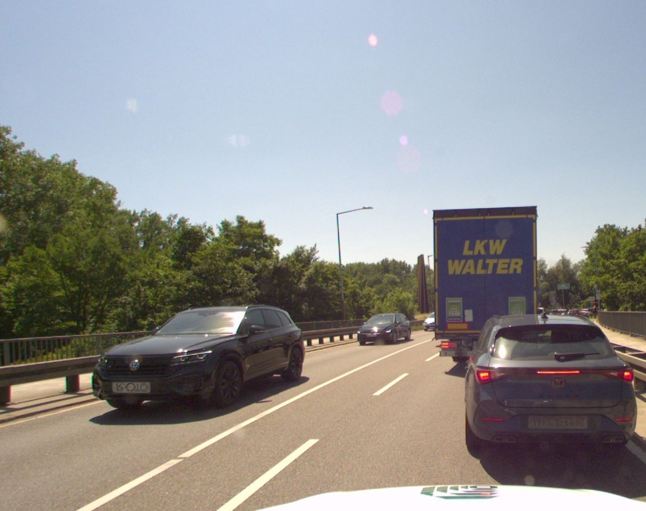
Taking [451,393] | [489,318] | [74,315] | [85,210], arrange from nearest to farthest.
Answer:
[489,318]
[451,393]
[74,315]
[85,210]

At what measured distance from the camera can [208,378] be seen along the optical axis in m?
8.15

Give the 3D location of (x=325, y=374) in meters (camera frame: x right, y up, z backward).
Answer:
(0.12, -2.89, -11.76)

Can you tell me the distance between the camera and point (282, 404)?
8033mm

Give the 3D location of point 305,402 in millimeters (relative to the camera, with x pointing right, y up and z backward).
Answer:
(-252, -2466, -8191)

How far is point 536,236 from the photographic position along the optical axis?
34.3 ft

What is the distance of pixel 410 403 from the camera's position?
24.2ft

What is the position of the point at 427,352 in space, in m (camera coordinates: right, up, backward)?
(3.82, -3.49, -16.74)

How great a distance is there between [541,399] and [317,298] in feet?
99.1

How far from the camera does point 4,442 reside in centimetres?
699

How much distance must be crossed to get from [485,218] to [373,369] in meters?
4.87

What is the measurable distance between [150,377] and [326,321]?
28.2 metres

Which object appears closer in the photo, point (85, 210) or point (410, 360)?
point (410, 360)

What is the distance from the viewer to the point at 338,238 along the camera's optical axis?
34172 millimetres

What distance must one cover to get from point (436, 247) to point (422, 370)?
10.1 ft

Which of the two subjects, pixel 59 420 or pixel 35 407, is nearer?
pixel 59 420

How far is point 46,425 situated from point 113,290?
4067 cm

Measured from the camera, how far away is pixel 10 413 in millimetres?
8667

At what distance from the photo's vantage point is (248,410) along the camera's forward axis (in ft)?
25.4

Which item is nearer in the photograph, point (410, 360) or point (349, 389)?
point (349, 389)

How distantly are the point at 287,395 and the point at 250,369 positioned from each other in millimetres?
794

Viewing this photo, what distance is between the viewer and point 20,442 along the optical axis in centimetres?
695

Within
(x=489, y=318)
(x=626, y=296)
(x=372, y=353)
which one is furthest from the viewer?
(x=626, y=296)
